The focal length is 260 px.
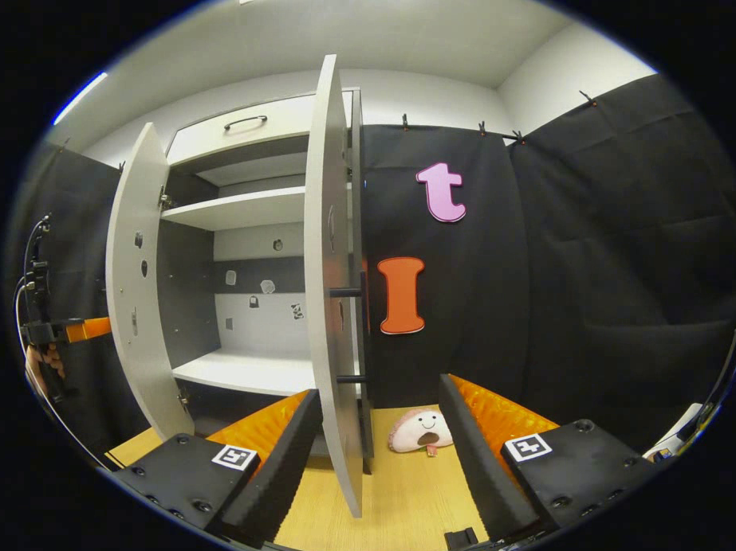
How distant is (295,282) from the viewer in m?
0.757

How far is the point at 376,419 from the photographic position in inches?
31.64

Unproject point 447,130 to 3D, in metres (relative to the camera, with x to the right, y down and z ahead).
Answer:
(0.359, -0.755, 0.956)

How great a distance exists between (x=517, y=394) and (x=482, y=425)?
3.575 ft

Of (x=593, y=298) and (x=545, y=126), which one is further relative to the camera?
(x=545, y=126)

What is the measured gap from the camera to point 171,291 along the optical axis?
20.82 inches

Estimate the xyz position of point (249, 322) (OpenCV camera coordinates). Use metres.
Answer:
(-0.387, 0.174, 0.762)

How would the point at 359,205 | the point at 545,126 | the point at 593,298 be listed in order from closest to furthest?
the point at 359,205, the point at 593,298, the point at 545,126

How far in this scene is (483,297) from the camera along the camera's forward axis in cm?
90.2

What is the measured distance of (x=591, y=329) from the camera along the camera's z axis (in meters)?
0.560

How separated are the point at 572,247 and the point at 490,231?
13.48 inches

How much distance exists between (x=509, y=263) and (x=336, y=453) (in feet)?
3.095

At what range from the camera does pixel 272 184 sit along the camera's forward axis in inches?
28.30

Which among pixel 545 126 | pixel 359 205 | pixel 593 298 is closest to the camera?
pixel 359 205

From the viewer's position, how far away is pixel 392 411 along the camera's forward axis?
857 millimetres

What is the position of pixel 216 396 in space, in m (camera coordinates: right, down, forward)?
(-0.439, 0.390, 0.562)

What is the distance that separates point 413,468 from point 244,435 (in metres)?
0.699

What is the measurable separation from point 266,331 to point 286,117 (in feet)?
2.303

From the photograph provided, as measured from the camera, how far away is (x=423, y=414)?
63.5 centimetres

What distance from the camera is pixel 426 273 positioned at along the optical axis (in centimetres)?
93.7

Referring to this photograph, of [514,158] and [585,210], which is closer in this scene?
[585,210]

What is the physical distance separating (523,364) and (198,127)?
4.842 feet

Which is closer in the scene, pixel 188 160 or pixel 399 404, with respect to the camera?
pixel 188 160
